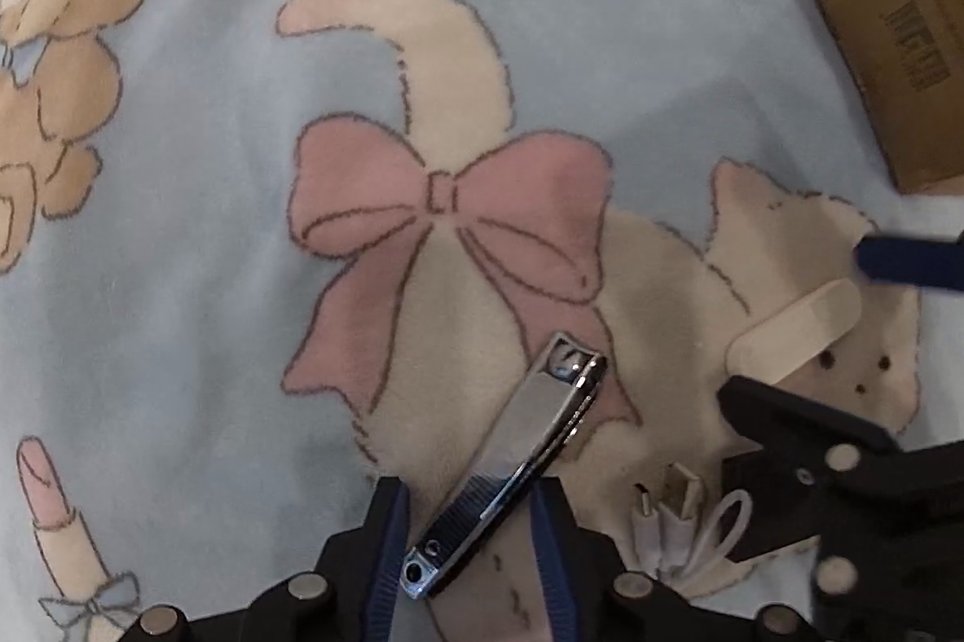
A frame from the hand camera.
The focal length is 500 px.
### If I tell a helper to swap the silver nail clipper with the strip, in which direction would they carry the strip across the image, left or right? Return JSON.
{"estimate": "left"}

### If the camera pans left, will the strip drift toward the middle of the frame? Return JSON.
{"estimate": "no"}

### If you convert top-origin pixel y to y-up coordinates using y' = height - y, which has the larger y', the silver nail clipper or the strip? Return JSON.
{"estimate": "the strip"}

